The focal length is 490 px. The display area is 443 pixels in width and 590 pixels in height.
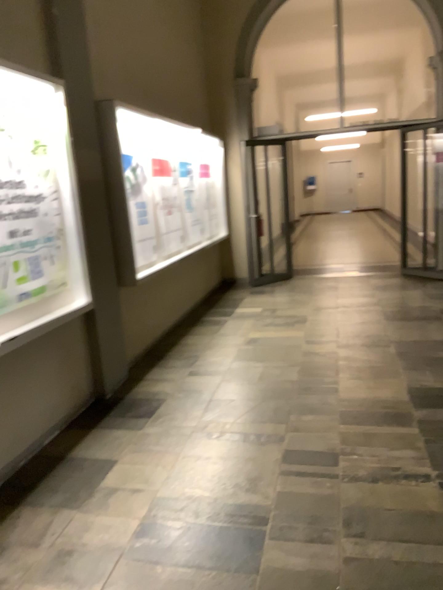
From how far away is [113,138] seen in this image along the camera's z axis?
395 centimetres

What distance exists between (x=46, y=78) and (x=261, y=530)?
2808mm

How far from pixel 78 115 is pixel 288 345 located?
2675mm

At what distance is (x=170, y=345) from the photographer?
4.95 m

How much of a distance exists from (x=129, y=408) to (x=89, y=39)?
2.87 meters

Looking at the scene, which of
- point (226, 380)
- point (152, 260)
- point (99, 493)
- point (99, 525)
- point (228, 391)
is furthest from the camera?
point (152, 260)

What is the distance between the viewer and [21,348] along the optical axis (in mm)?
2771

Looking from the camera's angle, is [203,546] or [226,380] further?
[226,380]

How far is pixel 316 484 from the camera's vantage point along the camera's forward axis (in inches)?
96.7

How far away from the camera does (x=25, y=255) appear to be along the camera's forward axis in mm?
2855

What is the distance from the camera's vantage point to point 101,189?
3.90 meters

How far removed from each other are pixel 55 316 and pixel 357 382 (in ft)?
7.18

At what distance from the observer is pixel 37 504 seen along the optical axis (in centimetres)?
246

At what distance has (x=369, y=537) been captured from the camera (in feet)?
6.79

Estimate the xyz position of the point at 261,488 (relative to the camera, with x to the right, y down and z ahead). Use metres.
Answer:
(0.20, 1.00, 2.46)

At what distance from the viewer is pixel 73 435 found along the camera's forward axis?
3.18 m

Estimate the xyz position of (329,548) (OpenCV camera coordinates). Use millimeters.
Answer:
(448, 1064, 2021)

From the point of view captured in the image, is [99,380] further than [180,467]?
Yes

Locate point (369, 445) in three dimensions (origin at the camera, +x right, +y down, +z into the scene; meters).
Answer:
(0.84, 0.88, 2.78)

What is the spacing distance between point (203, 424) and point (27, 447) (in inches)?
41.8

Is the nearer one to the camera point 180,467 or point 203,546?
point 203,546

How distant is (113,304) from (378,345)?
2350 mm

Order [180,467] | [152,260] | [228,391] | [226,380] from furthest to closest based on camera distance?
1. [152,260]
2. [226,380]
3. [228,391]
4. [180,467]
